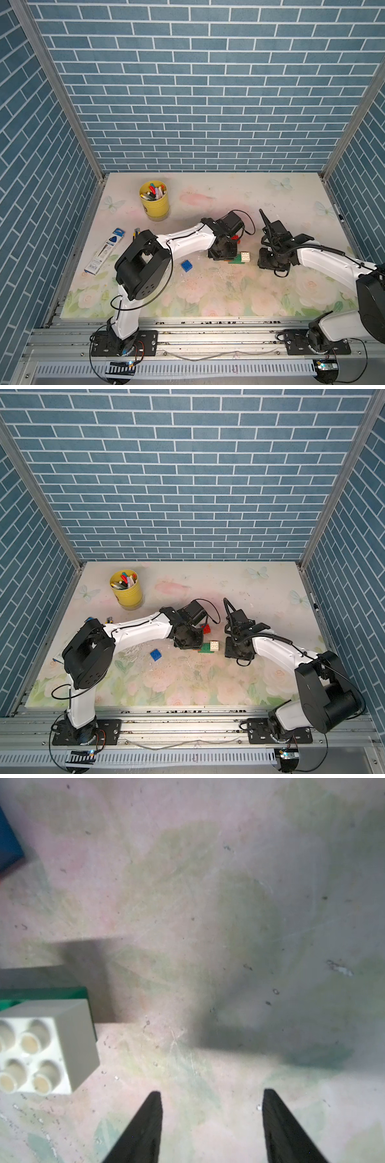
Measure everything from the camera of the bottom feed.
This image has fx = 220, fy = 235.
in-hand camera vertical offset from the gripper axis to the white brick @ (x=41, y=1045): Up by 3 cm.
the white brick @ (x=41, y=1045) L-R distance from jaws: Left by 6 cm.
